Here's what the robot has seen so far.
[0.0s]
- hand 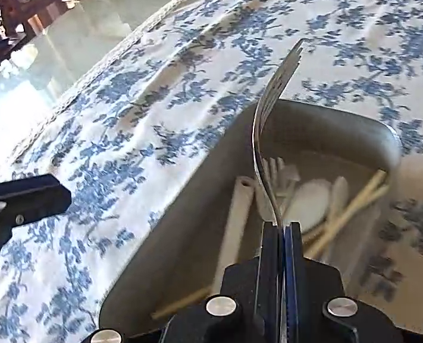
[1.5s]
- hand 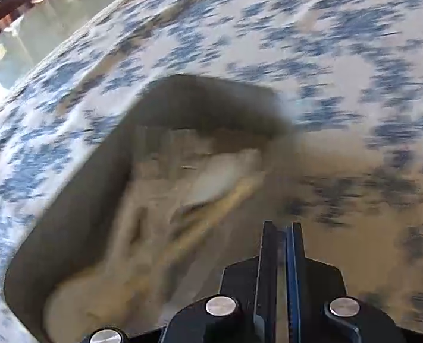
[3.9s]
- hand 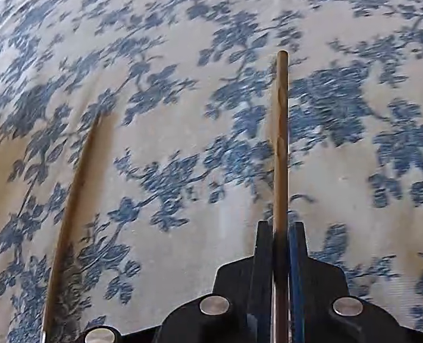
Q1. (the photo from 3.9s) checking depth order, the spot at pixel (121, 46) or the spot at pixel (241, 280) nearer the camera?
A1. The spot at pixel (241, 280), by the look of it.

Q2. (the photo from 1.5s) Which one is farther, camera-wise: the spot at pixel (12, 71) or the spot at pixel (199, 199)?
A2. The spot at pixel (12, 71), by depth.

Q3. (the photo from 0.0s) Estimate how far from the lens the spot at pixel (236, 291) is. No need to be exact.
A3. 9 centimetres, roughly.

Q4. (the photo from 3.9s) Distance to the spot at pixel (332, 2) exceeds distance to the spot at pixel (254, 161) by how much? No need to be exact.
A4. Around 7 centimetres, I think.

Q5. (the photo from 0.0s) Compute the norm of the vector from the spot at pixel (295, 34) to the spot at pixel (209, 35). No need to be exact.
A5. Somewhere around 12 centimetres.

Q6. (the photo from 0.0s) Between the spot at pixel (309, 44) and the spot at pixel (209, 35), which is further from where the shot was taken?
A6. It would be the spot at pixel (209, 35).

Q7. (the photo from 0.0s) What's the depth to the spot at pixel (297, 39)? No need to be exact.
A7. 40 centimetres or so.

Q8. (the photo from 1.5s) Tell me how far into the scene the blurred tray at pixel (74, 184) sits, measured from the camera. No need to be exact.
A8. It's about 24 centimetres away.

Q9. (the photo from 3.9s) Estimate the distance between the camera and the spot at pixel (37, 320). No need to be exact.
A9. Depth: 16 centimetres.

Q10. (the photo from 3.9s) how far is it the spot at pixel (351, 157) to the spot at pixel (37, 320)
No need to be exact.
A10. Best guess: 18 centimetres.

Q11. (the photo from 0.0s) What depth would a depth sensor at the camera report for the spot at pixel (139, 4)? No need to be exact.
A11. I'd say 65 centimetres.

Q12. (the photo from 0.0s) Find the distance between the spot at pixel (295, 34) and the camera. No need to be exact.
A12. Estimated at 42 centimetres.

